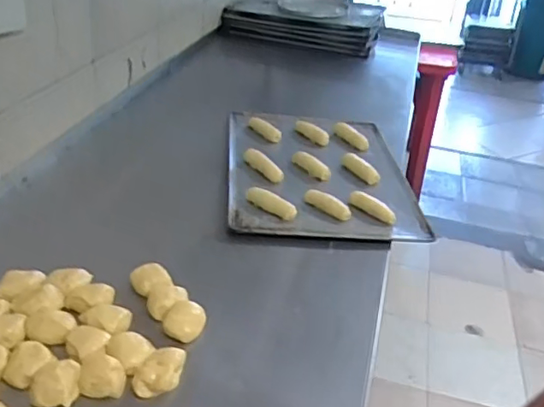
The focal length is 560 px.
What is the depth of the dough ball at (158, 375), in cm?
62.3
